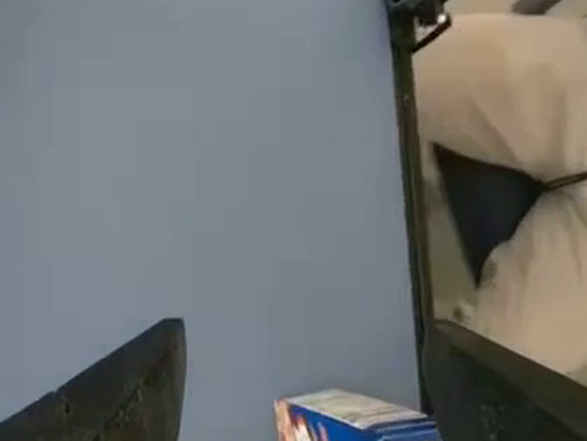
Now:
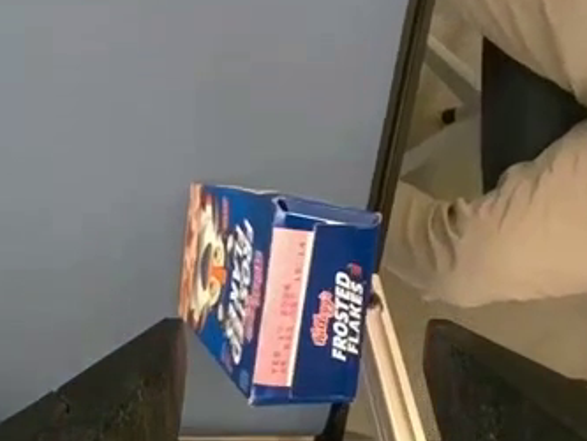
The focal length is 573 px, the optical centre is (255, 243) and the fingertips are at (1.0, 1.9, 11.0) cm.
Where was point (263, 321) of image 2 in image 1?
out of view
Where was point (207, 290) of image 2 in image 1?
out of view
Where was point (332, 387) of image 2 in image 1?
out of view
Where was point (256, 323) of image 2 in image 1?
out of view
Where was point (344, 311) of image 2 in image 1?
out of view
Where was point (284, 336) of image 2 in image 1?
out of view
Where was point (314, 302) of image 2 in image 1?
out of view
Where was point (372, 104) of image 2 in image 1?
[396, 276]
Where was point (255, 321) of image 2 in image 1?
out of view
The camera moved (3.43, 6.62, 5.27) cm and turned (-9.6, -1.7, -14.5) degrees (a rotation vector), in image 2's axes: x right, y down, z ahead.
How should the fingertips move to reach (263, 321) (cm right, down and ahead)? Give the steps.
Match in image 1: out of view, so can't triangulate
Depth ≈ 19.1 cm
Right of the camera = (x − centre x) × depth / focal length = (263 − 255) × 19.1 / 573 = 0.3 cm
Down from the camera = (y − centre y) × depth / focal length = (321 − 243) × 19.1 / 573 = 2.6 cm
From the fingertips = (right, down, depth) − fingertips = (0.3, 2.6, 19.1) − (1.0, 1.9, 11.0) = (-0.7, 0.7, 8.1) cm
Is that point where the fingertips would close? no
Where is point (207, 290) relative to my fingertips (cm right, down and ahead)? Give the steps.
Match in image 1: out of view, so can't triangulate
Depth ≈ 25.6 cm
Right of the camera = (x − centre x) × depth / focal length = (207 − 255) × 25.6 / 573 = -2.1 cm
Down from the camera = (y − centre y) × depth / focal length = (290 − 243) × 25.6 / 573 = 2.1 cm
From the fingertips = (right, down, depth) − fingertips = (-2.1, 2.1, 25.6) − (1.0, 1.9, 11.0) = (-3.1, 0.2, 14.6) cm
Is that point where the fingertips would close? no
